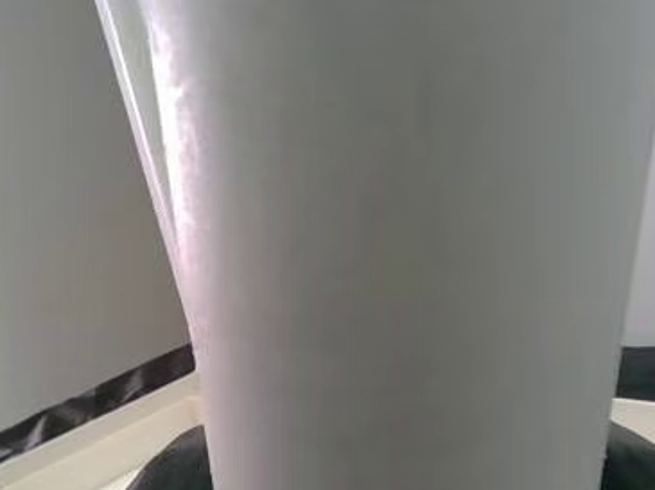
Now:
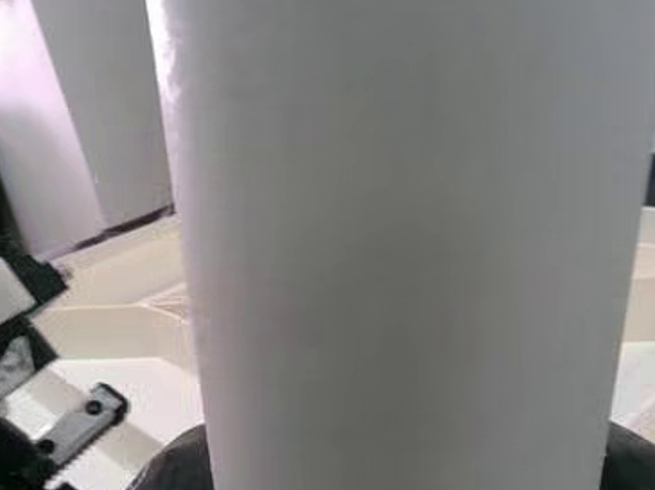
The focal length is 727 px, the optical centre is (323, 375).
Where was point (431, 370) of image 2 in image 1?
out of view
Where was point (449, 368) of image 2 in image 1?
out of view
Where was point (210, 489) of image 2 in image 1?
on the gripper
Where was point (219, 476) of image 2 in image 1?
on the gripper
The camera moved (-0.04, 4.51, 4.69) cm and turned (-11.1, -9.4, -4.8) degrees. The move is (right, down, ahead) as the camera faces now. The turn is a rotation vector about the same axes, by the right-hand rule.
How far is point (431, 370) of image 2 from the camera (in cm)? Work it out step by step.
Same point in image 1: out of view, so can't triangulate
Depth by eye: about 5.4 cm
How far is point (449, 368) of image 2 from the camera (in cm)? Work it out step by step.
Same point in image 1: out of view, so can't triangulate
Depth by eye: about 5.4 cm
